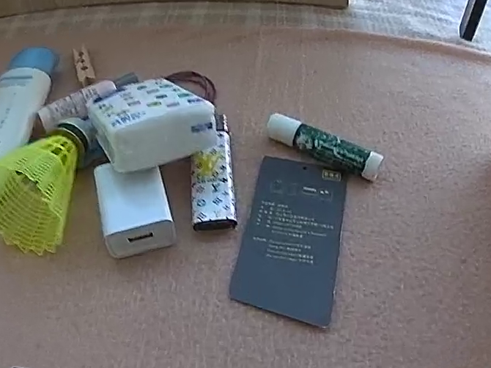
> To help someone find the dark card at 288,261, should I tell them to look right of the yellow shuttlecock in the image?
yes
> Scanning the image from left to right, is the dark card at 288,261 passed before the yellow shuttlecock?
no
